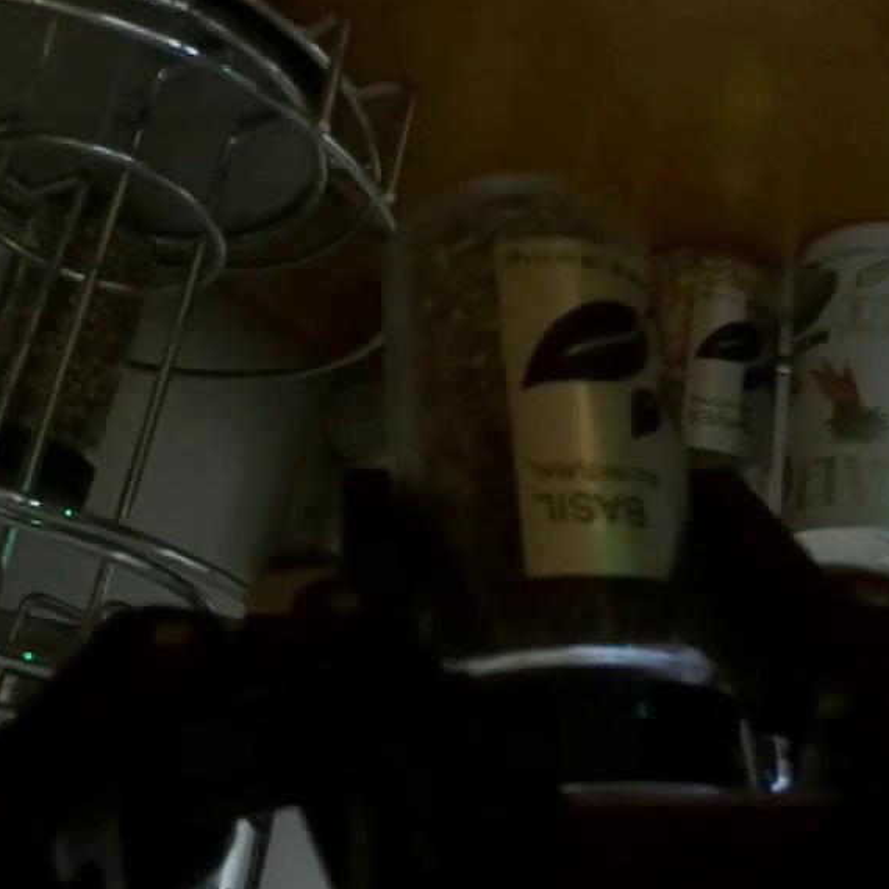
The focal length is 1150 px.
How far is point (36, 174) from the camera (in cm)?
34.7
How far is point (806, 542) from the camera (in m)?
0.286
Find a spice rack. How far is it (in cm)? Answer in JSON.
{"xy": [113, 0], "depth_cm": 27.1}
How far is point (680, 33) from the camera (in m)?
0.261
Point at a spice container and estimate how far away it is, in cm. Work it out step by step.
Location: (528, 433)
Opposite edges: (387, 419), (660, 405)
Apparent size = sqrt((660 - 387)**2 + (419 - 405)**2) = 273 px
Physical size ~ 3.7 cm
Distance from the camera = focal length * physical size / apparent size = 1150 * 3.7 / 273 = 15.6 cm
